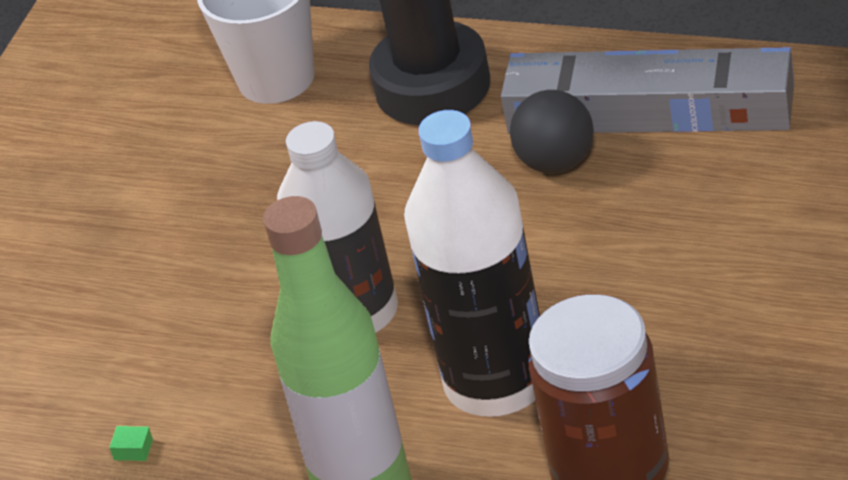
The depth of the bottle @ (472, 271) is 5 ft.
The scene depth at the spot at pixel (461, 5) is 11 ft.
The z-distance from the camera to the block @ (131, 443) is 6 ft.
Seen from the camera, the spot at pixel (425, 10) lies at a depth of 6 ft.
The estimated depth of the ball @ (551, 131) from the camera is 6 ft.
The actual distance between the spot at pixel (547, 218) and the block @ (131, 443) is close to 1 ft.
